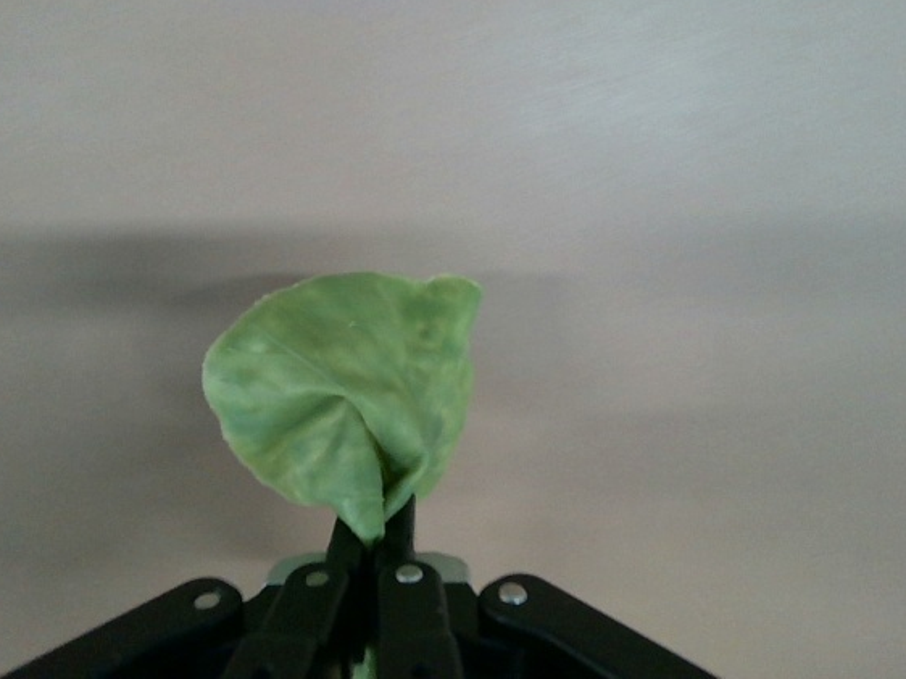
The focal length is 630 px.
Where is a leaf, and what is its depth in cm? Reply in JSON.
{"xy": [339, 384], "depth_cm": 14.4}
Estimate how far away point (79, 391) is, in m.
0.24
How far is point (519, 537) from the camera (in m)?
0.26
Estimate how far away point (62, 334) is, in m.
0.23
